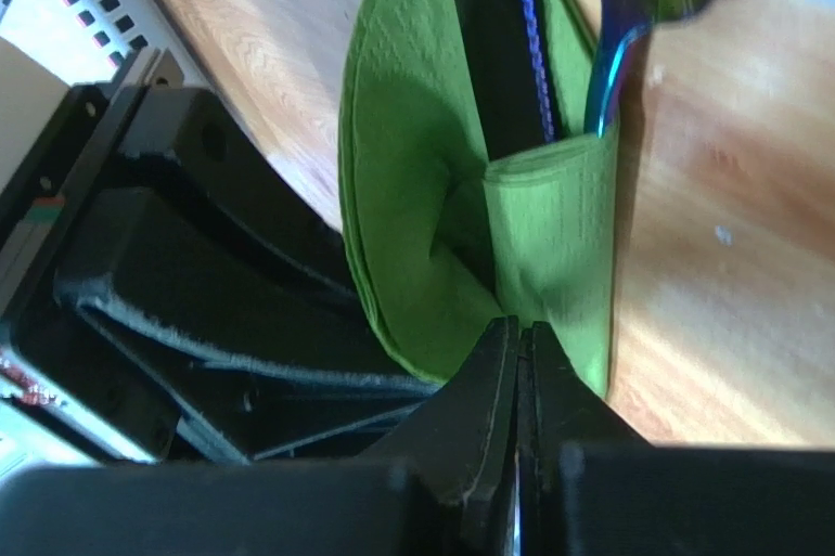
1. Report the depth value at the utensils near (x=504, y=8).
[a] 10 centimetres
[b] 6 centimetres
[a] 10 centimetres
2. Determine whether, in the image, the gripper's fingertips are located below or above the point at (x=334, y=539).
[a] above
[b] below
[a] above
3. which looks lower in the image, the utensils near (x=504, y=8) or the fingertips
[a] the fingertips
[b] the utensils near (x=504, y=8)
[a] the fingertips
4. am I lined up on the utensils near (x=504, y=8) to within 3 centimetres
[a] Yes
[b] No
[b] No
